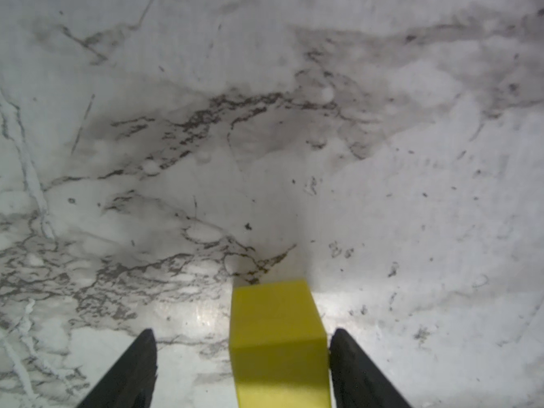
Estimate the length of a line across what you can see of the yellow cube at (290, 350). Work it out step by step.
Physical size ~ 3.0 cm
Edges: (230, 357), (327, 346)
Apparent size = sqrt((327 - 230)**2 + (357 - 346)**2) = 98 px
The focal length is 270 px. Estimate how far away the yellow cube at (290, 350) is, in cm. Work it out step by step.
Depth = focal length * physical size / apparent size = 270 * 3.0 / 98 = 8.3 cm
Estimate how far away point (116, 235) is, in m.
0.106
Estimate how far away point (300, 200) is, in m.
0.102
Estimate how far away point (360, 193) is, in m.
0.101
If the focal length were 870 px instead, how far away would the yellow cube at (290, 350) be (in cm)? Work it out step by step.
Depth = focal length * physical size / apparent size = 870 * 3.0 / 98 = 26.6 cm
